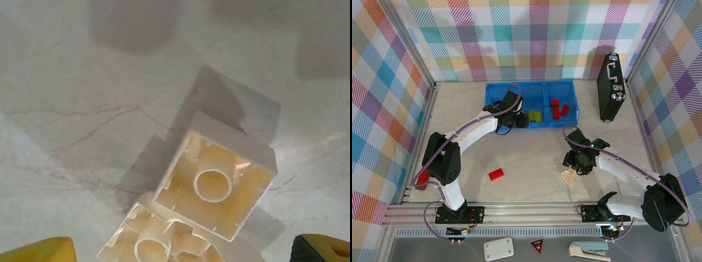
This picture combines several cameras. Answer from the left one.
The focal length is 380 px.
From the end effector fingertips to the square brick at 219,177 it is 4 cm.
